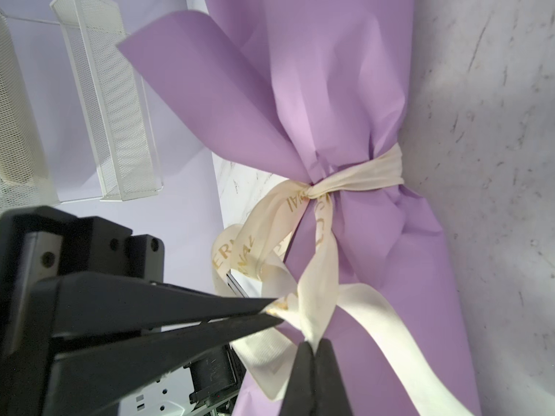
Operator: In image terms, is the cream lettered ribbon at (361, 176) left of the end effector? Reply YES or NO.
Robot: NO
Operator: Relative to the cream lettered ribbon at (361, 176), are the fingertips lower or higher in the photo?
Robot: lower
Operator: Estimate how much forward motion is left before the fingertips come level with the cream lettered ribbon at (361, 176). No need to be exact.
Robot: around 5 cm
